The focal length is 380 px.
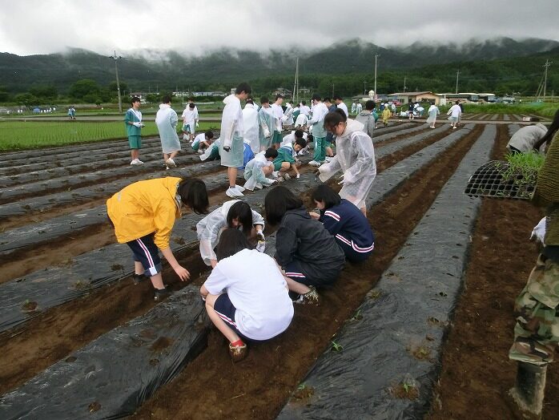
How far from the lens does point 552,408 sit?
220 centimetres

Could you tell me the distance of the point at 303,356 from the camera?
8.81 ft

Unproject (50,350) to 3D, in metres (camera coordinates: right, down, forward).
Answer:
(-1.69, 1.03, 2.79)

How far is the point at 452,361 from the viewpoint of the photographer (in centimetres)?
256

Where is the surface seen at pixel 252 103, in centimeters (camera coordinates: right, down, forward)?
(-58, -230, 822)

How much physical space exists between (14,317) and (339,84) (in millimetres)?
72678

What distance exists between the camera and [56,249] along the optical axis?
4.49 m

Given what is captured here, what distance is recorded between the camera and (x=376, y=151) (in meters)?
10.7

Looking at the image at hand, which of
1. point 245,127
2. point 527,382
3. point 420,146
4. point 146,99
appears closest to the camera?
point 527,382

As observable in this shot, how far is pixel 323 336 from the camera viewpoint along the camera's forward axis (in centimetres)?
290

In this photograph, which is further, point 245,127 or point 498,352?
point 245,127

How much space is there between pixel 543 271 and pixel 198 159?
9152mm

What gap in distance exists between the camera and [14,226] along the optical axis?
205 inches

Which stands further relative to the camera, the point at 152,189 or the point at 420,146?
the point at 420,146

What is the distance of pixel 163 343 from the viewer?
2598mm

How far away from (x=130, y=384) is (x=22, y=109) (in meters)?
54.8

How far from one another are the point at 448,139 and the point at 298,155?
6787mm

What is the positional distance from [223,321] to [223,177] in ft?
17.2

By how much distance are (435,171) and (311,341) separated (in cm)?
722

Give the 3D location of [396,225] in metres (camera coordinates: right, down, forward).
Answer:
(1.64, 0.22, 5.34)

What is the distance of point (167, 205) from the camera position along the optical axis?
2.96m

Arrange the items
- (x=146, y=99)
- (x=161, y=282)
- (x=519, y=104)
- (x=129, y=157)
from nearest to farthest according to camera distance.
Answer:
(x=161, y=282) → (x=129, y=157) → (x=519, y=104) → (x=146, y=99)

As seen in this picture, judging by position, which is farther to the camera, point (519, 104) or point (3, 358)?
point (519, 104)
